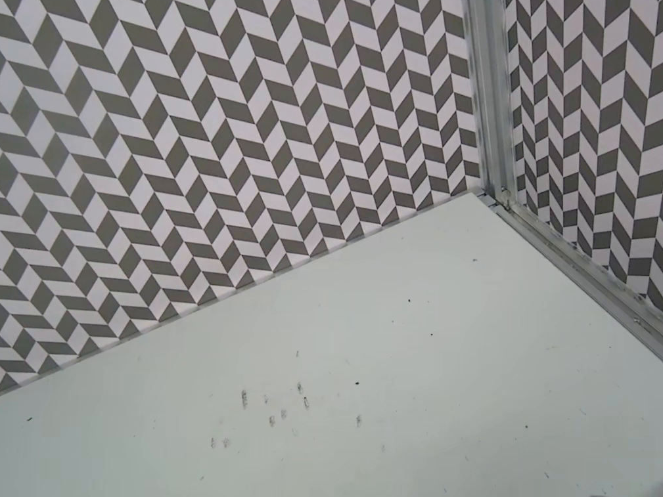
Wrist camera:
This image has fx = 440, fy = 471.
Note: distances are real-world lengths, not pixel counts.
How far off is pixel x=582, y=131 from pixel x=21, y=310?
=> about 601 mm
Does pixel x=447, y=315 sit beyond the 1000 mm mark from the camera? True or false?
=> false
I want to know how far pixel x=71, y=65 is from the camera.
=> about 431 mm
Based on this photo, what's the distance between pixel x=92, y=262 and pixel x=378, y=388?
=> about 347 mm
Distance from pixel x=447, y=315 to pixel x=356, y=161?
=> about 213 mm
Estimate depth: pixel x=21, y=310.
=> about 504 mm
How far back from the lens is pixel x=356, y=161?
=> about 524 mm
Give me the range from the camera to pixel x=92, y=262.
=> about 501 mm
